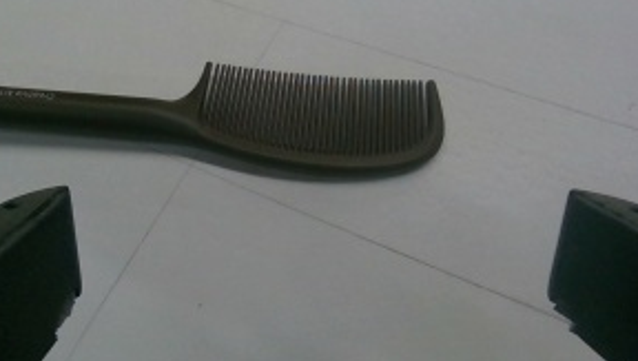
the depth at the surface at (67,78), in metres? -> The depth of the surface at (67,78) is 0.223 metres.
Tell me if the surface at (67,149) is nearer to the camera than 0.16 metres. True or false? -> False.
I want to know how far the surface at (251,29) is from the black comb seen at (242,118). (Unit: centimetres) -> A string stretched from the surface at (251,29) to the black comb seen at (242,118) would measure 6.0 centimetres.
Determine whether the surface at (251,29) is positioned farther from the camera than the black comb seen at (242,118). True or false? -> True.
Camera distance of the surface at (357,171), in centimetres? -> The z-distance from the camera to the surface at (357,171) is 20.2 centimetres.
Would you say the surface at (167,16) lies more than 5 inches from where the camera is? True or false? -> True.
